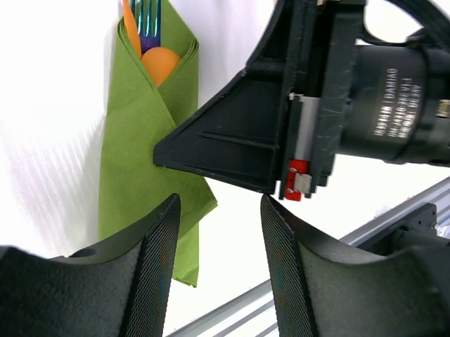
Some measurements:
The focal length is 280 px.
left or right from the jaws to the utensils near 144,28: Left
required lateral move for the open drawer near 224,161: No open drawer in view
